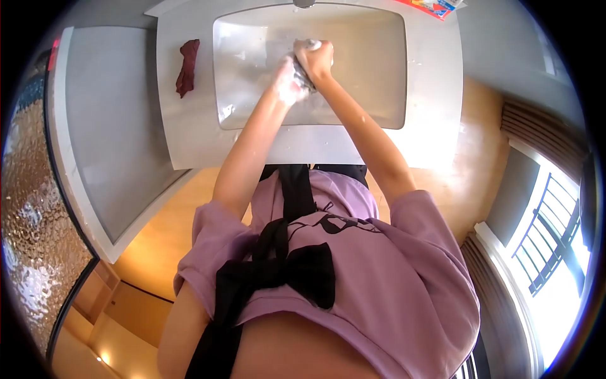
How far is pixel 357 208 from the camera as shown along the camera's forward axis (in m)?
0.40

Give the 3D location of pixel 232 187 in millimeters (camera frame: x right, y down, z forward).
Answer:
(-101, -23, 290)

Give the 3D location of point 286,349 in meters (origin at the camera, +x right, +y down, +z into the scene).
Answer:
(-0.010, 0.134, 0.140)

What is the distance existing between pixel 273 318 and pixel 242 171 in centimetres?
21.2

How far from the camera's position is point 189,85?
0.34 meters

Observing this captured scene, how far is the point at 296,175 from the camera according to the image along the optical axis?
1.428ft

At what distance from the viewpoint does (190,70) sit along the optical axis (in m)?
0.32

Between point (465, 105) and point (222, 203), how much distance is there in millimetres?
1779

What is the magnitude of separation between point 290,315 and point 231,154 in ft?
0.81

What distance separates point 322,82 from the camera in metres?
0.28

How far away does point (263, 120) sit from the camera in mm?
283

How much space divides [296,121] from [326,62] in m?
0.18

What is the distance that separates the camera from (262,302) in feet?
0.56

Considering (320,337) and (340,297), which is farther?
(340,297)

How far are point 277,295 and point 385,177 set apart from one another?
237mm

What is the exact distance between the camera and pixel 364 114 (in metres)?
0.29

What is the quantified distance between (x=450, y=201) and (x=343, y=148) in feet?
5.22

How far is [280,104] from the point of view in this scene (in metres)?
0.28

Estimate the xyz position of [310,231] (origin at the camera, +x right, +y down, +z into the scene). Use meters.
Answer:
(0.017, 0.040, 0.259)
